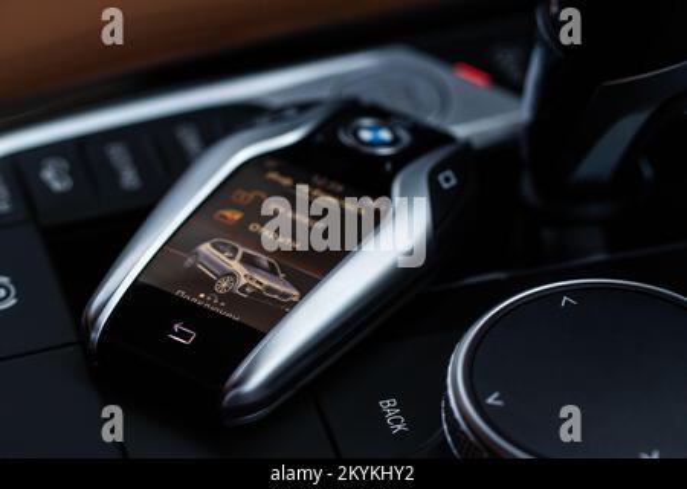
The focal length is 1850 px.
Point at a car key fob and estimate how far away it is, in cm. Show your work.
Location: (280, 254)
Endpoints: (109, 370), (451, 138)
Apparent size = √((451 − 109)² + (370 − 138)²) = 413 px
True size ≈ 8.7 cm
Depth = focal length × true size / apparent size = 1850 × 8.7 / 413 = 39.0 cm
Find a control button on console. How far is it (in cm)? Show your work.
Location: (387, 398)
Endpoints: (336, 442), (454, 340)
Apparent size = √((454 − 336)² + (442 − 340)²) = 156 px
True size ≈ 3.2 cm
Depth = focal length × true size / apparent size = 1850 × 3.2 / 156 = 37.9 cm
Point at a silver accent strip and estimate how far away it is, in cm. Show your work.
Location: (188, 205)
Endpoints: (84, 315), (335, 104)
Apparent size = √((335 − 84)² + (315 − 104)²) = 328 px
True size ≈ 7.1 cm
Depth = focal length × true size / apparent size = 1850 × 7.1 / 328 = 40.0 cm
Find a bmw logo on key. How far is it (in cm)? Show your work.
Location: (374, 136)
Endpoints: (339, 132), (409, 139)
Apparent size = √((409 − 339)² + (139 − 132)²) = 70 px
True size ≈ 1.6 cm
Depth = focal length × true size / apparent size = 1850 × 1.6 / 70 = 42.3 cm
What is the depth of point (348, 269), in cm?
38.4
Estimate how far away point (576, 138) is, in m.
0.405
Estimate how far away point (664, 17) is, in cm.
37.4
